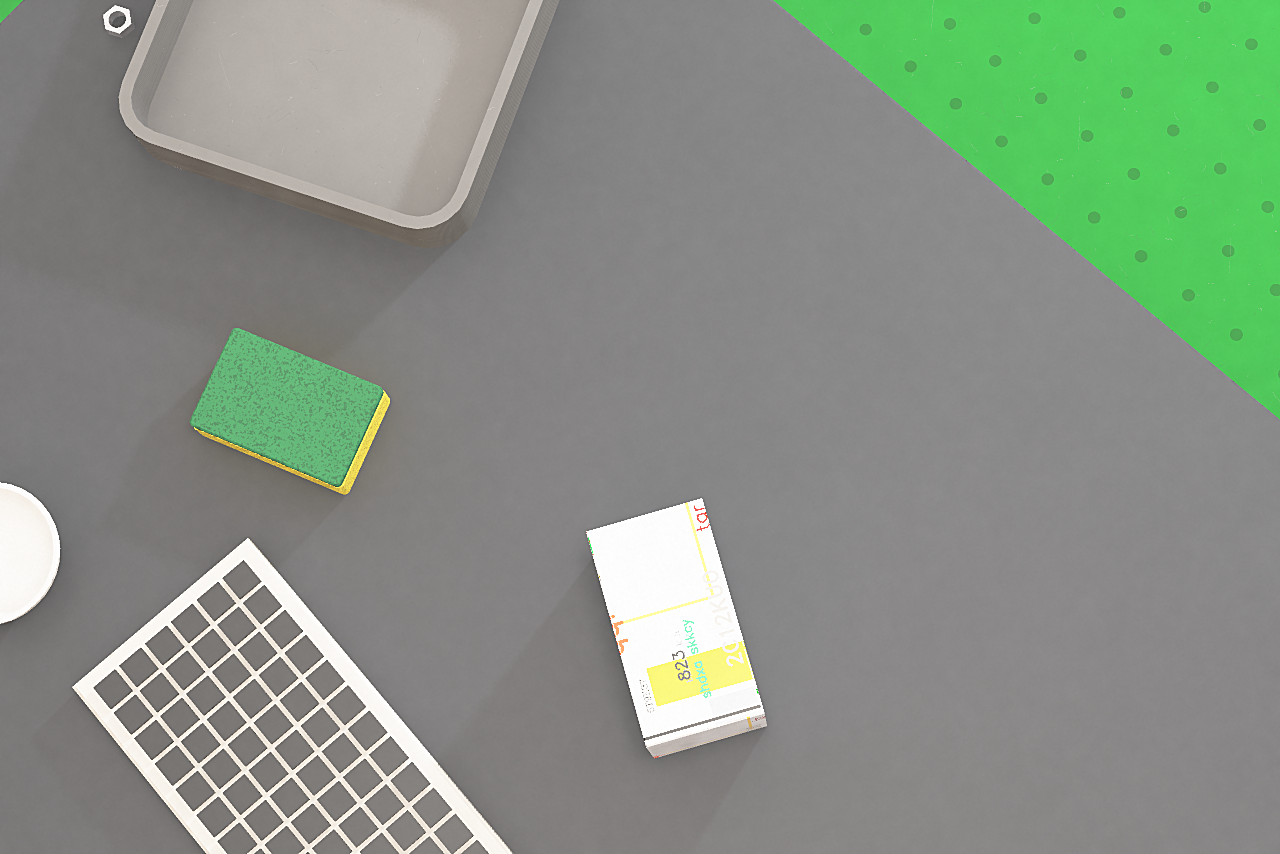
[request] Where along the depth axis is the surface at (x=702, y=7), counting from the camera, in centimetres?
[reply] About 154 centimetres
[request] How far apart, point to point, are the surface at (x=363, y=680) and the nut at pixel (x=115, y=14), in centimetres?
[reply] About 44 centimetres
[request] Looking at this photo, what's the depth of the sponge at pixel (x=290, y=410), in centimetres?
[reply] About 147 centimetres
